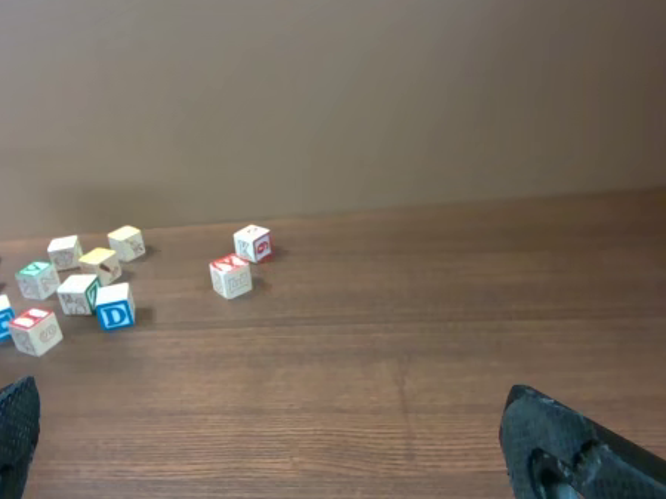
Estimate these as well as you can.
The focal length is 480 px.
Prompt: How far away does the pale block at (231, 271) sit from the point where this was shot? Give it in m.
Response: 0.464 m

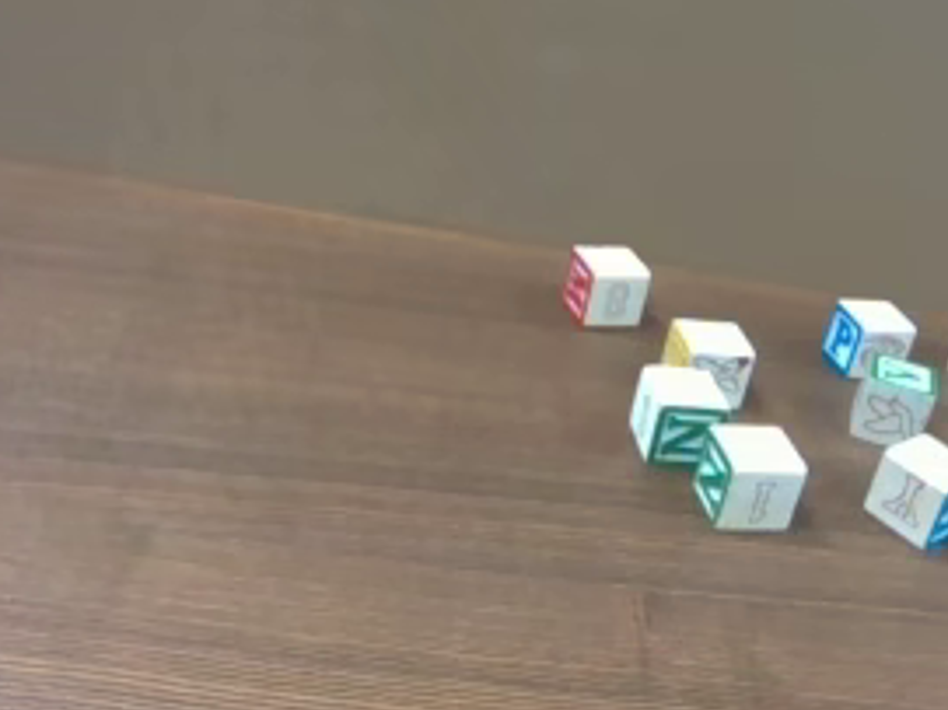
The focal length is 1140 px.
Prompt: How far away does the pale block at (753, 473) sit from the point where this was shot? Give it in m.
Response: 0.417 m

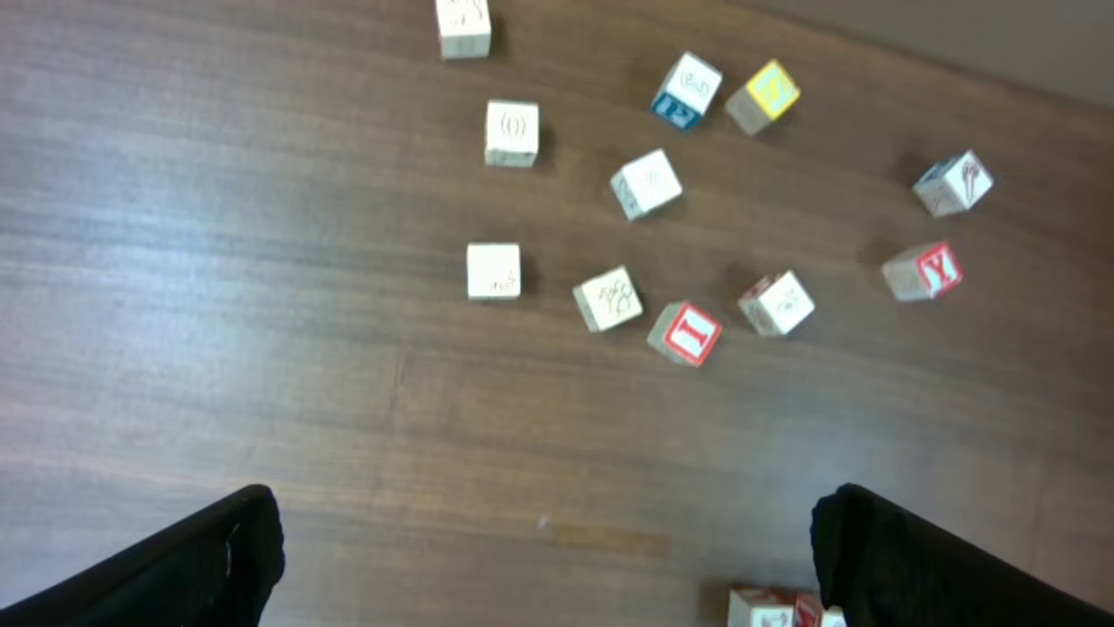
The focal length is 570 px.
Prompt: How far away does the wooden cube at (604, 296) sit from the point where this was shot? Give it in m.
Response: 0.343 m

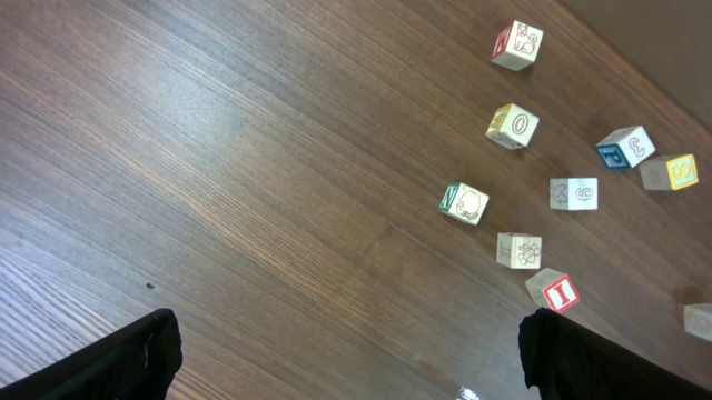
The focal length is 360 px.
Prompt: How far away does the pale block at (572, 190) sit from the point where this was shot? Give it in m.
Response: 0.340 m

